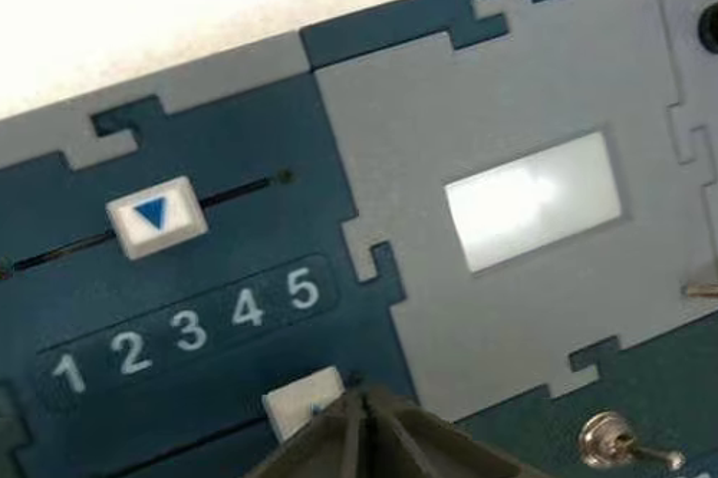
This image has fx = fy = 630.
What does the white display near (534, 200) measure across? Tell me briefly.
Approximately 24 millimetres.
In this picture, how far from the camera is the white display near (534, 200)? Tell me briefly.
168 millimetres or so.
